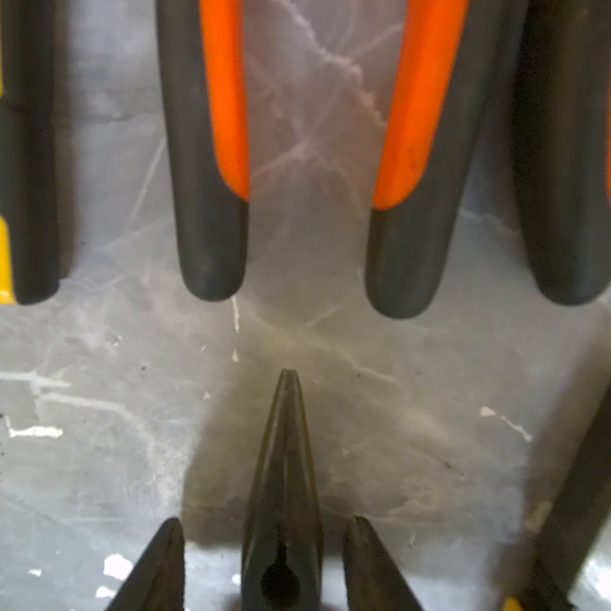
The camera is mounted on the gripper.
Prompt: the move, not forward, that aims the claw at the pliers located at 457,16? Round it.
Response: The gripper is lined up with the pliers located at 457,16 once it moves 3 cm right and 10 cm up.

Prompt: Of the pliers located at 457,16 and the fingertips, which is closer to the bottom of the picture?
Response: The fingertips are closer to the bottom edge than the pliers located at 457,16.

